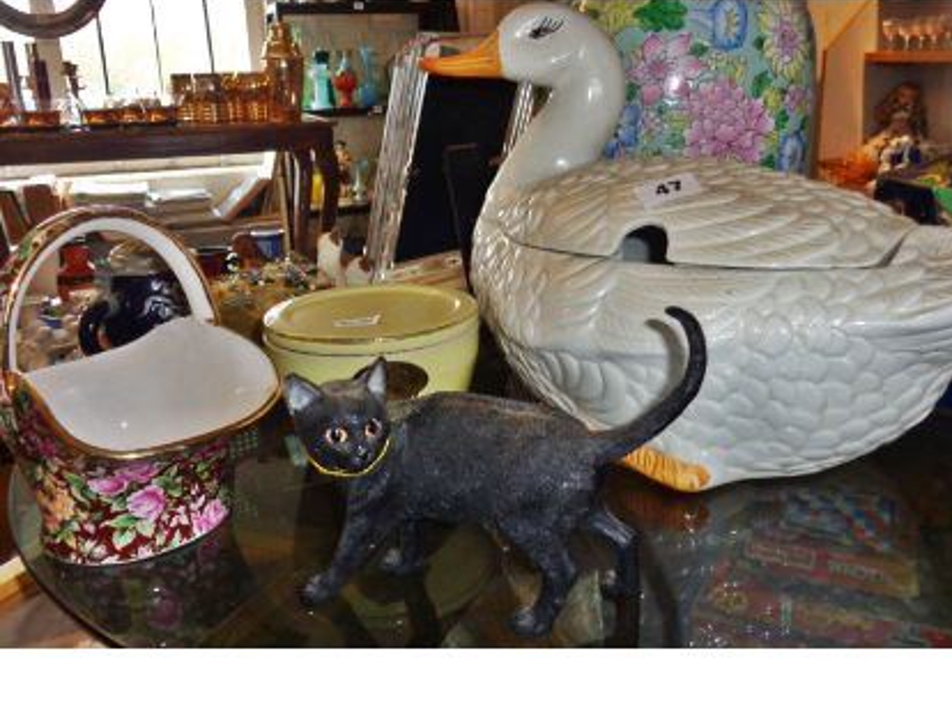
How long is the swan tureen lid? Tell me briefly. Estimated 9.6 inches.
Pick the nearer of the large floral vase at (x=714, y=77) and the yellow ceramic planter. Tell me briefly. The yellow ceramic planter is closer to the camera.
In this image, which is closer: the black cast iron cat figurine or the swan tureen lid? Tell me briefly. The black cast iron cat figurine is in front.
